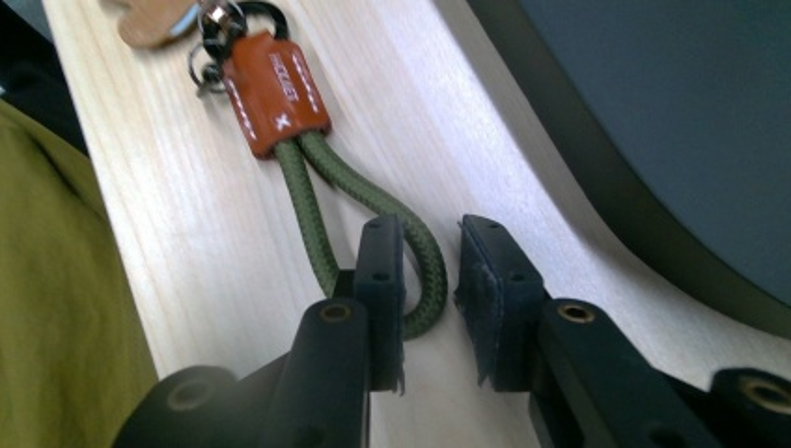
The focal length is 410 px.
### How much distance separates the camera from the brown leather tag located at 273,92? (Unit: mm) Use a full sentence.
The brown leather tag located at 273,92 lies at roughly 120 mm from the camera.

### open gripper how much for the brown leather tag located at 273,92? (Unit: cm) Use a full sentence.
The breadth of the brown leather tag located at 273,92 is about 2.5 cm.

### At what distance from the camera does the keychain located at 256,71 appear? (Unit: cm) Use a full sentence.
The z-distance from the camera to the keychain located at 256,71 is 12.2 cm.

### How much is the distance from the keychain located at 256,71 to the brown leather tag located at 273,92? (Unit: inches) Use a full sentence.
The straight-line distance between the keychain located at 256,71 and the brown leather tag located at 273,92 is 0.3 in.

